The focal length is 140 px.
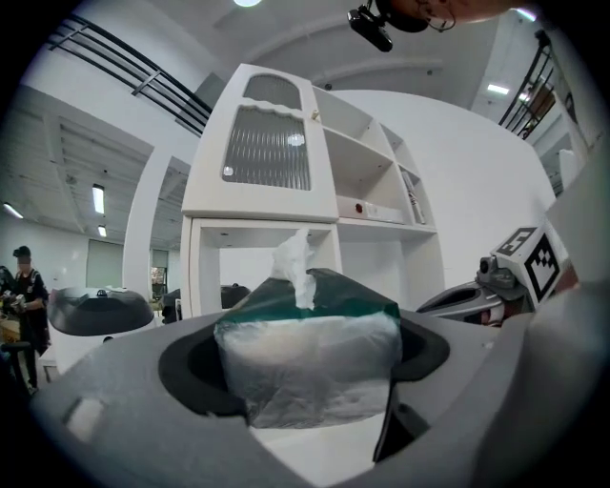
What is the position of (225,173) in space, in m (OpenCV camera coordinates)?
(-0.147, -0.124, 0.227)

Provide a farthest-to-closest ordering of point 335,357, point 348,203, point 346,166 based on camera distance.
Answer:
1. point 346,166
2. point 348,203
3. point 335,357

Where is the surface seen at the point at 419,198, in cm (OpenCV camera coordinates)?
(63.1, -24.3, 66.3)

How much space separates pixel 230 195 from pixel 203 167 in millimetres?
78

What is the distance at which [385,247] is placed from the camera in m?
0.902

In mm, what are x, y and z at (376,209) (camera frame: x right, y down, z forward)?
(205, -97, 395)

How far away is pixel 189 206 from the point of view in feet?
0.619

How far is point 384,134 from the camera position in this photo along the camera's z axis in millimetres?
576

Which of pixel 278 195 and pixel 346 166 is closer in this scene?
pixel 278 195

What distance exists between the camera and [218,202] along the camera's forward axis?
0.210 meters

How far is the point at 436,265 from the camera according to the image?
610mm

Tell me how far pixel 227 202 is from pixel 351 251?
31.89 inches

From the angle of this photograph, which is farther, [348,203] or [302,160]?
[348,203]

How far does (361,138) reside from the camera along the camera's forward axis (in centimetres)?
68.4

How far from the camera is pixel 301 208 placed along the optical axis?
273 millimetres

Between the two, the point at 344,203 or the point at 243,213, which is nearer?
the point at 243,213

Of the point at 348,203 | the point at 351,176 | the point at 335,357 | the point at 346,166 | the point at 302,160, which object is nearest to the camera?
the point at 335,357

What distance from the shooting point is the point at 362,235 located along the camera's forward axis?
0.502 metres

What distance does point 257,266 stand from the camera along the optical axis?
1.288 metres

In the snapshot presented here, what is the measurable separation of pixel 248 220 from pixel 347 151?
1.535 feet

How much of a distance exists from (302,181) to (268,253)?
3.651 ft

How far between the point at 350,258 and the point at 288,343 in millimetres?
875

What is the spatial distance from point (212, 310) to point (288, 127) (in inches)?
18.35
